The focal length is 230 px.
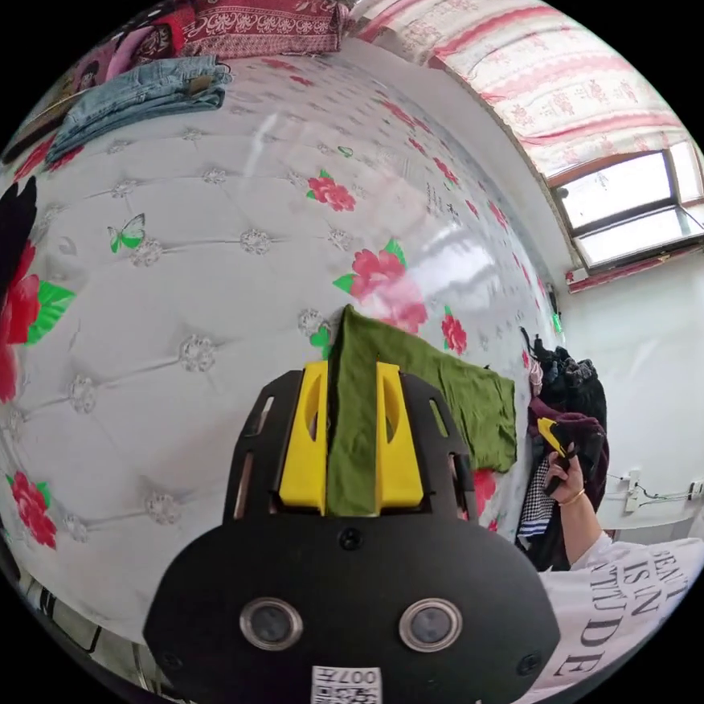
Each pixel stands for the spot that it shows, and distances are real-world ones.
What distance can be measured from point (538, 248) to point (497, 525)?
2.128 m

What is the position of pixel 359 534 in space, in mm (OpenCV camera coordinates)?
(2, 45, 45)

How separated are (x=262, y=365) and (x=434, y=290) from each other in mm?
340

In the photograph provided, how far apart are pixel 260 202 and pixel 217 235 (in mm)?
82

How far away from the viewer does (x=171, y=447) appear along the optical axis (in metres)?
0.150

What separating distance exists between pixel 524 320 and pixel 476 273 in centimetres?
43.2

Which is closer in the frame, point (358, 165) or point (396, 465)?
point (396, 465)

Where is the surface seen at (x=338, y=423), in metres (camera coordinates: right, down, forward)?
(-0.015, 0.077, 0.234)

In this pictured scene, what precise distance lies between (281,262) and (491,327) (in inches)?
21.10

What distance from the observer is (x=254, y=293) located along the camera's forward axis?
8.79 inches

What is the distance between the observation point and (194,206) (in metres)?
0.197

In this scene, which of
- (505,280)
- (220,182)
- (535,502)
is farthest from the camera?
(505,280)

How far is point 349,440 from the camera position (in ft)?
0.776

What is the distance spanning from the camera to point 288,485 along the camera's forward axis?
6.1 cm

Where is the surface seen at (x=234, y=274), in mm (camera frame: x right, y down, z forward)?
(-125, -83, 214)

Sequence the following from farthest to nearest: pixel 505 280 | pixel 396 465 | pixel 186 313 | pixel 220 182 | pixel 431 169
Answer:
1. pixel 505 280
2. pixel 431 169
3. pixel 220 182
4. pixel 186 313
5. pixel 396 465

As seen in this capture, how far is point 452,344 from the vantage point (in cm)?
40.2

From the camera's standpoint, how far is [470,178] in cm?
94.6

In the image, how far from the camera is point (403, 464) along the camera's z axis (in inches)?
2.67

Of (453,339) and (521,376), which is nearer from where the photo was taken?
(453,339)

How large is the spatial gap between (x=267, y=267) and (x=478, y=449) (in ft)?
1.509

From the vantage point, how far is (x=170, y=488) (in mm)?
138
